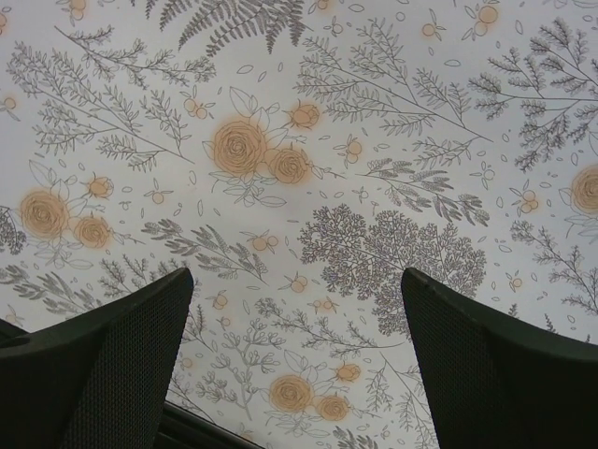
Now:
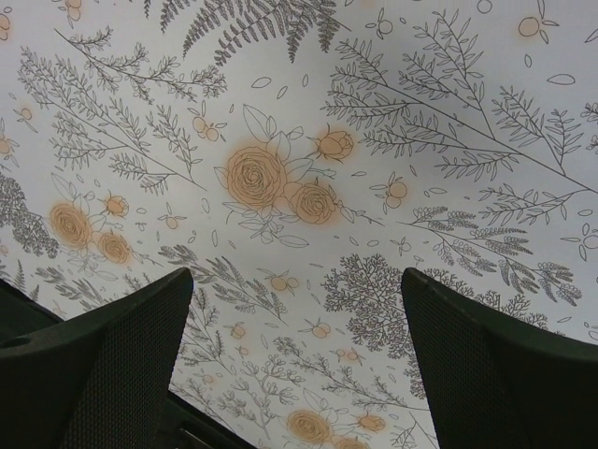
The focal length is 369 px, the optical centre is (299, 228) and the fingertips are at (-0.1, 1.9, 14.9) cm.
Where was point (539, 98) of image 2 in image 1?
[441, 75]
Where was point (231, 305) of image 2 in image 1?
[214, 274]
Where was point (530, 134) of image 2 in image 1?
[439, 100]
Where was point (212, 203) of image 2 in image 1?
[199, 174]
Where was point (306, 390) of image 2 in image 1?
[287, 351]
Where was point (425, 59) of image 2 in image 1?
[366, 50]
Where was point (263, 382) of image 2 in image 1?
[245, 352]
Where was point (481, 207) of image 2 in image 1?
[415, 156]
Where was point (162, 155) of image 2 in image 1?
[152, 134]
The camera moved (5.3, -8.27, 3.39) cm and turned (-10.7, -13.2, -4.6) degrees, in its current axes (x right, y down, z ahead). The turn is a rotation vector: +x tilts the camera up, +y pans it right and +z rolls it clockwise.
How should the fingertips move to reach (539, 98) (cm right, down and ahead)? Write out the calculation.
Same point in image 1: (441, 75)
Lens distortion: small
Without the rotation = (441, 75) rotated by (10.7, 13.2, 4.6) degrees = (593, -25)
Disparity in y = -25 − 98 = -123 px
Pixels from centre = -25 − 228 = -253 px
Depth = (focal length × move down − pixels from centre × move ahead) ÷ disparity = (369 × (-8.27) − (-253) × 3.39) ÷ (-123) = (-3051.63 − (-857.67)) ÷ (-123) = -2193.96 ÷ (-123) = 17.8 cm
Right of the camera ≈ 11.8 cm
Down from the camera ≈ -6.4 cm
From the fingertips = (right, down, depth) − fingertips = (11.8, -6.4, 17.8) − (-0.1, 1.9, 14.9) = (11.9, -8.3, 2.9) cm
If I closed now, would that point be between the fingertips? no
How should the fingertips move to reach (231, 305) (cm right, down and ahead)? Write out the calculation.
Same point in image 1: (214, 274)
Lens distortion: small
Without the rotation = (214, 274) rotated by (10.7, 13.2, 4.6) degrees = (300, 201)
Disparity in y = 201 − 305 = -104 px
Pixels from centre = 201 − 228 = -27 px
Depth = (focal length × move down − pixels from centre × move ahead) ÷ disparity = (369 × (-8.27) − (-27) × 3.39) ÷ (-104) = (-3051.63 − (-91.53)) ÷ (-104) = -2960.1 ÷ (-104) = 28.5 cm
Right of the camera = (x − centre x) × depth ÷ focal length = (231 − 299) × 28.5 ÷ 369 = -5.3 cm
Down from the camera = (y − centre y) × depth ÷ focal length = (305 − 228) × 28.5 ÷ 369 = 5.9 cm
From the fingertips = (right, down, depth) − fingertips = (-5.3, 5.9, 28.5) − (-0.1, 1.9, 14.9) = (-5.2, 4.0, 13.6) cm
If I closed now, would that point be between the fingertips? no
